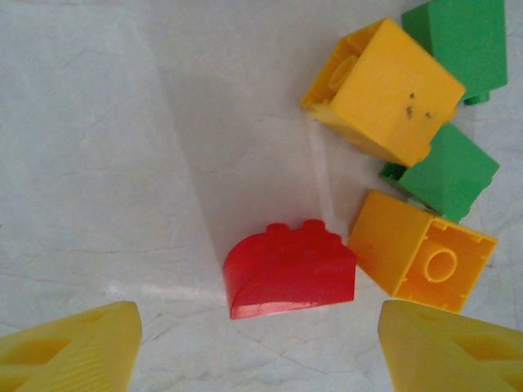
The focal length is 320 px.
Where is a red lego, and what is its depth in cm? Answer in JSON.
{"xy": [282, 269], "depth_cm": 11.7}
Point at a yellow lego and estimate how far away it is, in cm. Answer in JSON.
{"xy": [380, 91], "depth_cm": 10.1}
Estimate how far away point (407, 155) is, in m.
0.109
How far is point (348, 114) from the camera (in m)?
0.101
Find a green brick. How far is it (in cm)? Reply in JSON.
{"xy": [451, 177], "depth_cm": 13.3}
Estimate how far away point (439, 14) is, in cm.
11.5
